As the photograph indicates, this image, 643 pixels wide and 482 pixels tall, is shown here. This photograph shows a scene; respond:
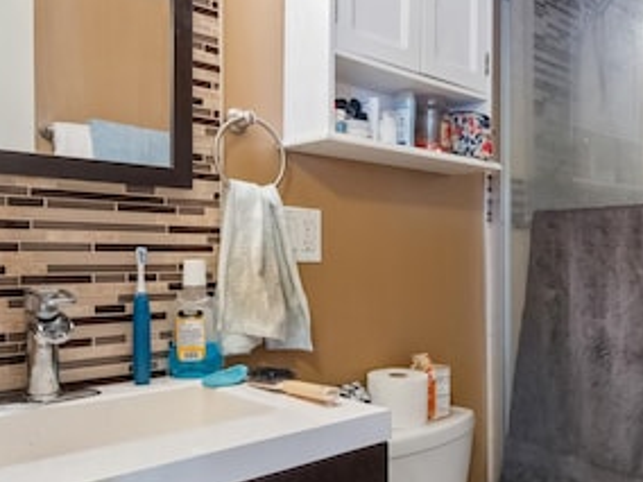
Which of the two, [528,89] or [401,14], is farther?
[528,89]

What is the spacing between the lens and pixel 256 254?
4.10 feet

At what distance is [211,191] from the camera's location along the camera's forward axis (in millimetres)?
1279

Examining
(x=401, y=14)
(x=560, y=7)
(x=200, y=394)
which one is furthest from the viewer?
(x=560, y=7)

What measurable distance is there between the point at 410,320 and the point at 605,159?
0.67 metres

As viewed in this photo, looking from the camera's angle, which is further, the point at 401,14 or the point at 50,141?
the point at 401,14

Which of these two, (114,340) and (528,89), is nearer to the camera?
(114,340)

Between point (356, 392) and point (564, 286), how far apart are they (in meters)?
0.68

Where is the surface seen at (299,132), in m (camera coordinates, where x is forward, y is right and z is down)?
(1.34, -0.03, -0.23)

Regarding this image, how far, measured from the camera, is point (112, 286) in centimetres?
116

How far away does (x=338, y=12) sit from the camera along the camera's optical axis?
131 cm

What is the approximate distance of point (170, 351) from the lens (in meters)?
1.20

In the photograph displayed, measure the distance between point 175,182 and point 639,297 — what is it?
1.10 meters

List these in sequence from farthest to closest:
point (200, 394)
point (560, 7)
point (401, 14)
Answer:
point (560, 7) > point (401, 14) > point (200, 394)

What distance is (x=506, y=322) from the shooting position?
1.79 metres

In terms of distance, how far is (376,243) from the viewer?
1.56m

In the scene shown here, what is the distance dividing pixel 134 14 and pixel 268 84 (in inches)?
11.0

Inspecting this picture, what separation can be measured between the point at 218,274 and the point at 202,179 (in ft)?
0.61

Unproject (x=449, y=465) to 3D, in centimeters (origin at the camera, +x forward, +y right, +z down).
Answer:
(136, 30, 51)

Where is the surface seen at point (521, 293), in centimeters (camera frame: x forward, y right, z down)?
(175, 60, 16)

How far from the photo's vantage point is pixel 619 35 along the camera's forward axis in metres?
1.50

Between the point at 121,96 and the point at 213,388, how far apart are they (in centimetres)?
54

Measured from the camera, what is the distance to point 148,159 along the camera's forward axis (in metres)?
1.20
